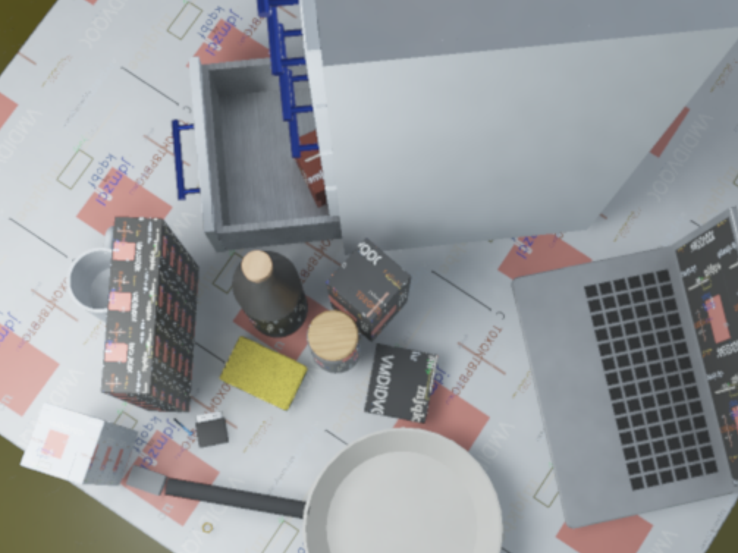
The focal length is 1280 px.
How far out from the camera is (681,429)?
5.185ft

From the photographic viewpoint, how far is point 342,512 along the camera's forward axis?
157.3 centimetres

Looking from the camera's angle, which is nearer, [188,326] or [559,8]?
[559,8]

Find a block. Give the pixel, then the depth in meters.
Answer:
(147, 480), 1.566 meters

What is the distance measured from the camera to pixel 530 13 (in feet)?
3.061

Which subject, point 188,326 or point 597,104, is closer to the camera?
point 597,104

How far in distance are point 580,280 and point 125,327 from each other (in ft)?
1.952

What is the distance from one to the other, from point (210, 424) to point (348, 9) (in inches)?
30.53

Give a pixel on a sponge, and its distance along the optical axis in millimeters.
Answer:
(263, 373), 1580 millimeters

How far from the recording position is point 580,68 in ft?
3.241

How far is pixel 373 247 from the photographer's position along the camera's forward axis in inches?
56.63

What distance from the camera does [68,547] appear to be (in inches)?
88.72

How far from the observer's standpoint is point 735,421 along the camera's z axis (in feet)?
4.988

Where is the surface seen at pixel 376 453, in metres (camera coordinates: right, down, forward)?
(0.009, 0.220, 1.582)

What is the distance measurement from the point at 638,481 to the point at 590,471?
6.1cm

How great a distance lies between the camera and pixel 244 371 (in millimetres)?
1580

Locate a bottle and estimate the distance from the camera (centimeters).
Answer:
(270, 294), 139.5 centimeters

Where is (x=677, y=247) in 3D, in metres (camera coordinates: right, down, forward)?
(0.391, -0.037, 1.605)

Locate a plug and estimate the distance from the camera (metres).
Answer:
(212, 430), 1.585 metres

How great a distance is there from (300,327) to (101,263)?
10.12 inches
